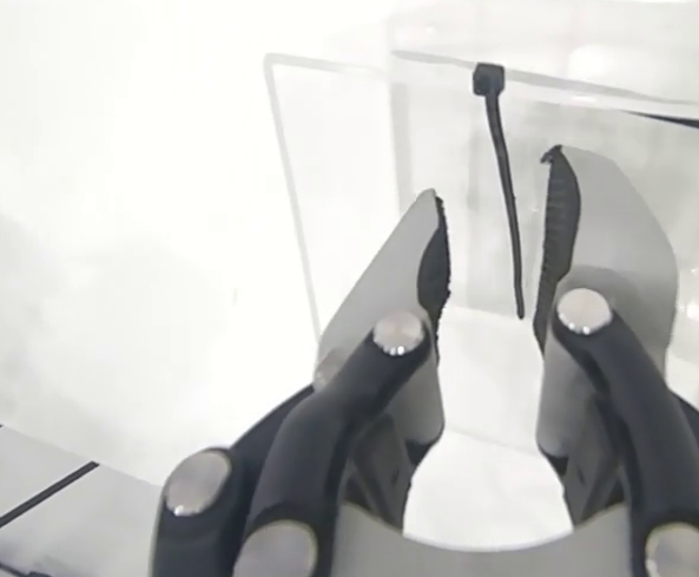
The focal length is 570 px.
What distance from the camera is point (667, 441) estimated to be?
62 millimetres

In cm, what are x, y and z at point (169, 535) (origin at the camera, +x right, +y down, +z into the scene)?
(-2.0, 2.9, 8.0)

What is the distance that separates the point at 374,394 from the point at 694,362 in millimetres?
108

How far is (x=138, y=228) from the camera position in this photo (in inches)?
9.21

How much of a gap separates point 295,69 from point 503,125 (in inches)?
2.41

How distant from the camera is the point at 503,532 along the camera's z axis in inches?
9.10

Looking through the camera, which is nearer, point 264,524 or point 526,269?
point 264,524

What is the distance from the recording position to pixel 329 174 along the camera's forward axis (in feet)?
0.537

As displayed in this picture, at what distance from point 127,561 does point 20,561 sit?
1.845 metres

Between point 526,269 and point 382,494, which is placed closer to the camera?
point 382,494

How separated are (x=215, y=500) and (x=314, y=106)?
0.351 feet

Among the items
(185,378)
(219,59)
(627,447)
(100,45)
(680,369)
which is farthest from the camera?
(185,378)

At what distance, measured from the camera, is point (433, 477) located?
23.3 cm

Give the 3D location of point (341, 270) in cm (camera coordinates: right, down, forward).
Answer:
(0.0, -0.7, 18.7)

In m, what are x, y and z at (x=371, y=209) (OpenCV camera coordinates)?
(0.009, -0.025, 0.163)

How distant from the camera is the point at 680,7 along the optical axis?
0.085 metres

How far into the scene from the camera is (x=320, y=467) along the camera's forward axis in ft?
0.241

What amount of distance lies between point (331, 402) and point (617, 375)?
0.122 ft

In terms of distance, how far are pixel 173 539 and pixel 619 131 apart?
0.108 m

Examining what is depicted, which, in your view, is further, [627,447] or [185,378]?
[185,378]

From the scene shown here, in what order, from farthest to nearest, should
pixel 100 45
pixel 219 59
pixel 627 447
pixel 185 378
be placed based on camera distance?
pixel 185 378 → pixel 100 45 → pixel 219 59 → pixel 627 447

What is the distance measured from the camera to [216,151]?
184 mm

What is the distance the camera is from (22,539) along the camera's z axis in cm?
466.7
